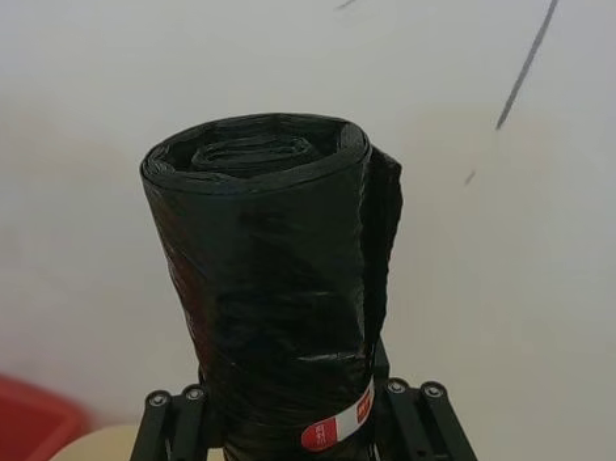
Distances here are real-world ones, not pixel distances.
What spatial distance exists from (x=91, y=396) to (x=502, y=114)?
330 millimetres

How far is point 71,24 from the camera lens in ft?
0.864

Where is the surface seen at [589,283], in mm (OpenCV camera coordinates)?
(128, 24, 243)

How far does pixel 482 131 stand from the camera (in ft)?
0.757

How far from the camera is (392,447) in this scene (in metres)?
0.134

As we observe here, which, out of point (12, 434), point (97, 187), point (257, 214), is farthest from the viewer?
point (12, 434)

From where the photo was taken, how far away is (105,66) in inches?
10.52

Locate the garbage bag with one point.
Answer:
(268, 278)

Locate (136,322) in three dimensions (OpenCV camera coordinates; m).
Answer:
(-0.112, 0.061, 0.329)

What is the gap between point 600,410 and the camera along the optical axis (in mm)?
261

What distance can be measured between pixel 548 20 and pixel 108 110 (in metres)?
0.216

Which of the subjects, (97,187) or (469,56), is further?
(97,187)

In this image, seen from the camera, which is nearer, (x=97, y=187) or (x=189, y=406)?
(x=189, y=406)

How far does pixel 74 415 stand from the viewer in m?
0.348

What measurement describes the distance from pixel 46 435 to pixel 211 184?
36.2 centimetres

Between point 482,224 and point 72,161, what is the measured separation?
0.750 feet

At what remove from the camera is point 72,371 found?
36.5cm

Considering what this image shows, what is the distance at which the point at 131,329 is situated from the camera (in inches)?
13.11
